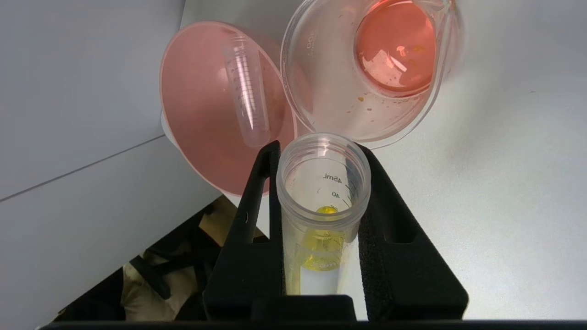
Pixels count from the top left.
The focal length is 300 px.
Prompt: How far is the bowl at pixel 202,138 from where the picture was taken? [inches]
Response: About 12.1 inches.

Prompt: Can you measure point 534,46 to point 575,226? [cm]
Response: About 13.1 centimetres.

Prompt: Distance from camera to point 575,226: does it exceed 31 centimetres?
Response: No.

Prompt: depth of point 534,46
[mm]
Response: About 183 millimetres.

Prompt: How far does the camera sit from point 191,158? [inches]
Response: About 11.6 inches.

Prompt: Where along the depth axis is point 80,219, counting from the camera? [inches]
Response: About 16.3 inches.

